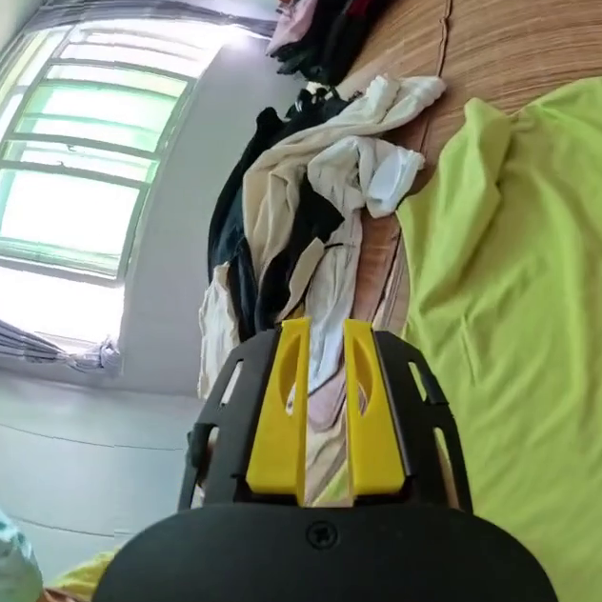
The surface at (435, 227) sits 0.359 m from the camera.
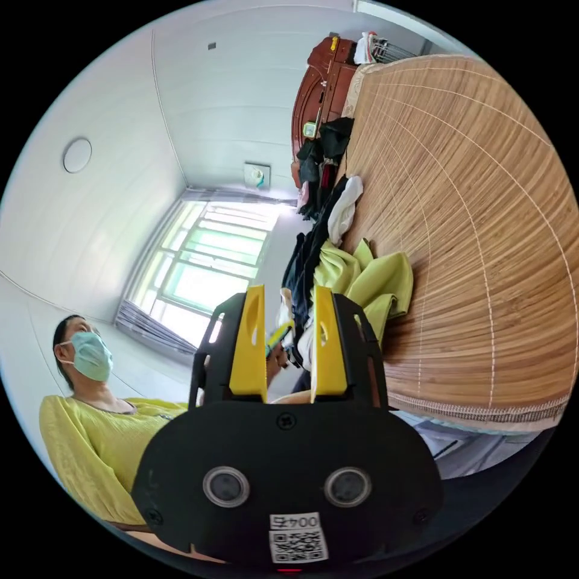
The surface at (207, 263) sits 2.561 m from the camera.
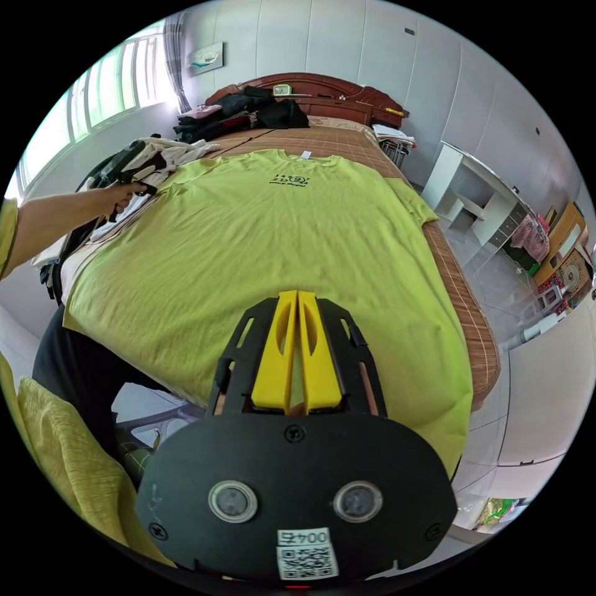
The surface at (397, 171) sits 0.555 m from the camera.
